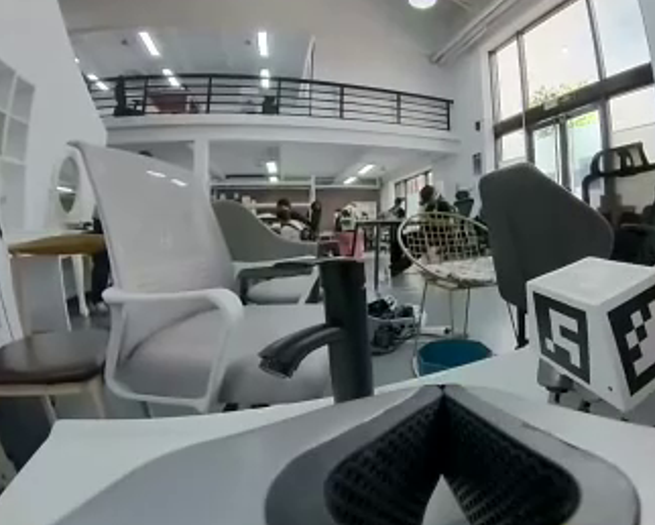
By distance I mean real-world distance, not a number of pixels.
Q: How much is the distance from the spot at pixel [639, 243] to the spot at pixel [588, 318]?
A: 1187 millimeters.
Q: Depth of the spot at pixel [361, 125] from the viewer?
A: 4959 millimeters.
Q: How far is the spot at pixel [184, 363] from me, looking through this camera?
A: 566 millimeters.
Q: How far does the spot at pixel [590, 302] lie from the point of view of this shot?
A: 118 millimeters.
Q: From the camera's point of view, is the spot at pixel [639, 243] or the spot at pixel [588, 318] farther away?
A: The spot at pixel [639, 243].
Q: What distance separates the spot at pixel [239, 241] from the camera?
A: 1045 millimeters.
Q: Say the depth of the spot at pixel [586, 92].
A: 2616 millimeters.
